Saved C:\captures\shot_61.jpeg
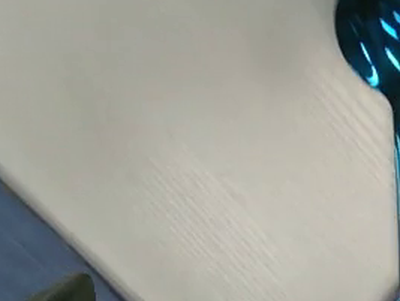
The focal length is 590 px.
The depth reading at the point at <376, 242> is 0.250 meters.
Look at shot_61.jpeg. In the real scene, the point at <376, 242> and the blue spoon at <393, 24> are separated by 0.101 meters, point to point.
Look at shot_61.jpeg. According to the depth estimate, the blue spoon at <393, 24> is 0.192 meters from the camera.
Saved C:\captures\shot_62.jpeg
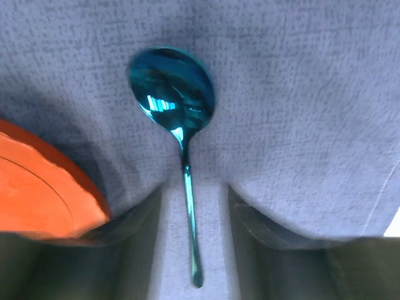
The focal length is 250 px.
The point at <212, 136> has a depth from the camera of 0.137 meters.
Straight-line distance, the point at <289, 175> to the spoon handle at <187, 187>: 0.066 meters.
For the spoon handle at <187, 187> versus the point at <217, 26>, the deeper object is the spoon handle at <187, 187>.
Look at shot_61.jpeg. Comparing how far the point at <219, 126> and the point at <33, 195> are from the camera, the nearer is the point at <219, 126>.
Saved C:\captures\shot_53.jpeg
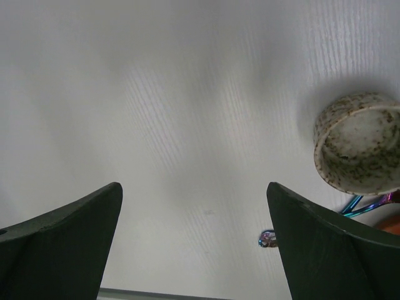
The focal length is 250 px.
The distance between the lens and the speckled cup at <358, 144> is 0.196 meters.
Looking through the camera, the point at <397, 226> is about 0.216 meters away.
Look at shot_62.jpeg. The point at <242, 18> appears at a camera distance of 0.105 meters.
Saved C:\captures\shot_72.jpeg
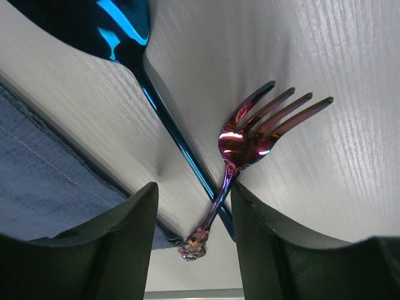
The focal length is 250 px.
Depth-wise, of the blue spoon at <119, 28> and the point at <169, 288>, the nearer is the blue spoon at <119, 28>.
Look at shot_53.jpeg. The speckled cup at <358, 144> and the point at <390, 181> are 0.035 meters apart.
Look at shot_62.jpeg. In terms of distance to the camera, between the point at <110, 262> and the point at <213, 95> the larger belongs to the point at <213, 95>.
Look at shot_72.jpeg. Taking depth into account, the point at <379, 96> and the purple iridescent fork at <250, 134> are 0.052 meters apart.
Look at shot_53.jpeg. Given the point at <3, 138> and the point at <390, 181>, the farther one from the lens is the point at <3, 138>.
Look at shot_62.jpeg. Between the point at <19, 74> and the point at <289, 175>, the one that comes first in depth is the point at <19, 74>.
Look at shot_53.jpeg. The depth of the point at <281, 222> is 0.125 meters.
